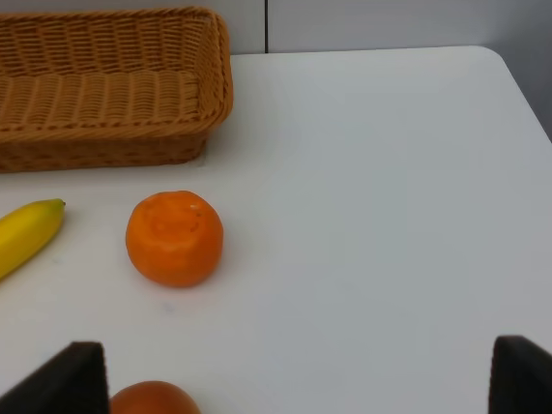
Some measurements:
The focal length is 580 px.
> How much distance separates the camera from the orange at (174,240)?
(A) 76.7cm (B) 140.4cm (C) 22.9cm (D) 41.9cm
D
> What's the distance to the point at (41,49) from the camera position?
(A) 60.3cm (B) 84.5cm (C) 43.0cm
A
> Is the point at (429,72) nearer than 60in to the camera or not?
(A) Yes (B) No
A
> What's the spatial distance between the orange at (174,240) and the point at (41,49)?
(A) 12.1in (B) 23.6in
A
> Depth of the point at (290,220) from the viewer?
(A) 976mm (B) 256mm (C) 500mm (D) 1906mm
C
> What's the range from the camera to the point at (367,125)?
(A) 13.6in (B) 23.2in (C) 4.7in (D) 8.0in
B
